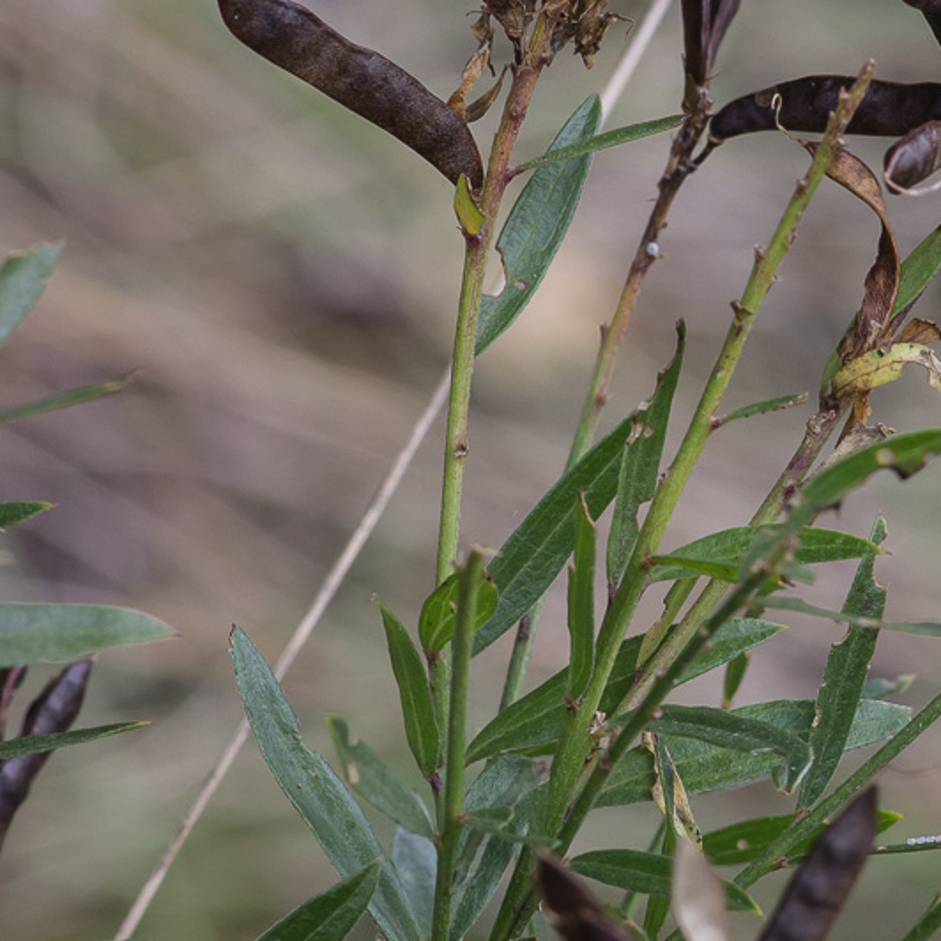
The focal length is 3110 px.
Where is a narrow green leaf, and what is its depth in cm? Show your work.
Position in the image: (538, 223)
Edge pixels: (480, 354), (593, 96)
Size in the image = √((593 - 480)² + (354 - 96)²) = 282 px
Real size ≈ 1.9 cm
Distance from the camera = focal length × real size / size in the image = 3110 × 1.9 / 282 = 21.0 cm
